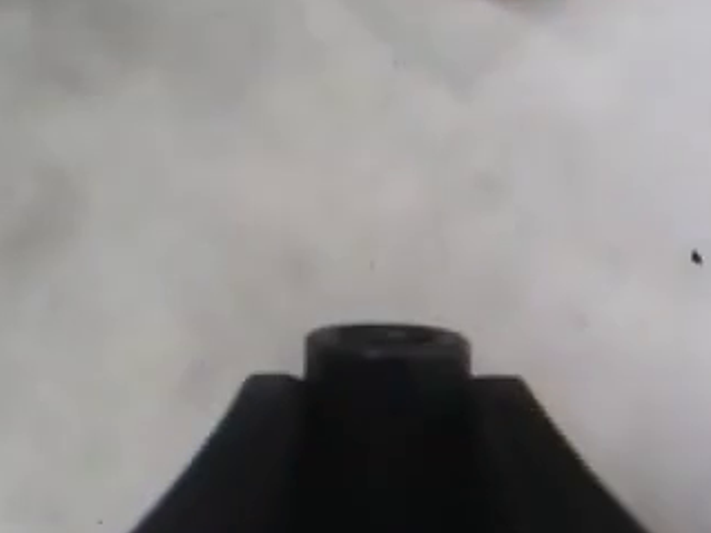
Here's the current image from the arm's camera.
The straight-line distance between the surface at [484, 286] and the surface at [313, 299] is 45 mm.
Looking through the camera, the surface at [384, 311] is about 280 mm away.
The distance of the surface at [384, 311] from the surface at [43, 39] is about 110 mm.
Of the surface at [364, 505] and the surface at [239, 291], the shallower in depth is the surface at [364, 505].
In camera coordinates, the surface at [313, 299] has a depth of 278 mm.
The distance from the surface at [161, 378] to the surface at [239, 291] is 28 mm.
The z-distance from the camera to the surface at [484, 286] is 284 mm.
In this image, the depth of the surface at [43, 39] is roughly 274 mm.
